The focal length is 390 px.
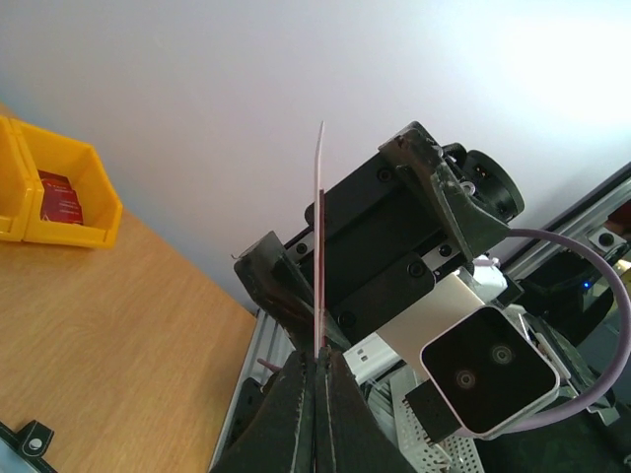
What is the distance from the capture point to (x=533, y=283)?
710mm

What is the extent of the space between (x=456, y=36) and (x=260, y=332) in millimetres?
622

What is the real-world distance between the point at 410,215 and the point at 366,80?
0.523 metres

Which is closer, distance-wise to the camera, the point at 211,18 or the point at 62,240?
the point at 62,240

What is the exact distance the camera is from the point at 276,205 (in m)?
0.732

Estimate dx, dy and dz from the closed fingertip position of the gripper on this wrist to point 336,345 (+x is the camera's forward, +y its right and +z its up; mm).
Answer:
(72, 10, -15)

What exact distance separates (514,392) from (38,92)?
83.5cm

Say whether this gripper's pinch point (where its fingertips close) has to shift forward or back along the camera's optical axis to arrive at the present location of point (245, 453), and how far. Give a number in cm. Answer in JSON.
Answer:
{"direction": "back", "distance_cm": 4.1}

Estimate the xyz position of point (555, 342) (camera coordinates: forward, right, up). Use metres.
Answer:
(0.642, 0.408, -0.183)

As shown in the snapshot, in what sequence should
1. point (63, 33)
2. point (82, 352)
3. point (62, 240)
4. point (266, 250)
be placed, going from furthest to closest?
point (63, 33) → point (62, 240) → point (82, 352) → point (266, 250)

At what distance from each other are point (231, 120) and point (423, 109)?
334 mm

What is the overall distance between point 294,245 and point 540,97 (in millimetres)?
629

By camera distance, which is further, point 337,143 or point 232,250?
point 232,250

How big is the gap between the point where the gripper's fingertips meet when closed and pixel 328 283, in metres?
0.096

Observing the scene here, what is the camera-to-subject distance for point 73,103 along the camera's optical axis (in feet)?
2.239

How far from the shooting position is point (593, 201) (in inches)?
27.40

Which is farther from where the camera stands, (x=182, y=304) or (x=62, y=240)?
(x=182, y=304)

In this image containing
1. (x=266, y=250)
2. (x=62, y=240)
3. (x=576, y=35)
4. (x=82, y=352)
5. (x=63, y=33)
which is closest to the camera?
(x=266, y=250)

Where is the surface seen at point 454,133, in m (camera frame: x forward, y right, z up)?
(0.670, 0.247, 0.174)

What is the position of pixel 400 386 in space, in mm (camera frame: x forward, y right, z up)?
(934, 215, -372)

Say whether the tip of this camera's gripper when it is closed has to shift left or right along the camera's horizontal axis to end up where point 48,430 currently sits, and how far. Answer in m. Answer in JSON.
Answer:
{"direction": "left", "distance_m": 0.250}

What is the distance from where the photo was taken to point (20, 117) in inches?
27.26

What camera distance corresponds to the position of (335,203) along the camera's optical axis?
19.1cm

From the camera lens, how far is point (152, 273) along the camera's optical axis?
641mm

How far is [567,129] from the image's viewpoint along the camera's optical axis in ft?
2.156

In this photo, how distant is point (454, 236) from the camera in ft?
0.462

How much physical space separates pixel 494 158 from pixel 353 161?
9.83 inches
